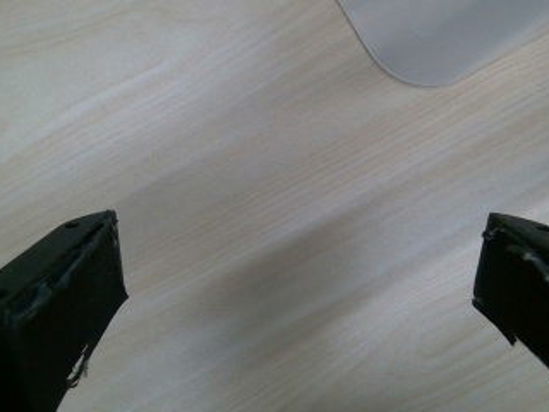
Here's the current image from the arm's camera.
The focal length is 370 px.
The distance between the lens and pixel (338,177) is 16.4 cm.
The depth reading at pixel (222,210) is 16.0 cm.
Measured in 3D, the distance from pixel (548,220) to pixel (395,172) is 7.1 cm.
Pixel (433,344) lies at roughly 16.0 cm from the camera.
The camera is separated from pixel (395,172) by 16.5 cm.
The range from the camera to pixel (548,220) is 16.7 cm.
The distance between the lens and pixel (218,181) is 16.1 cm.
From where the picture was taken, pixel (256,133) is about 16.4 cm away.
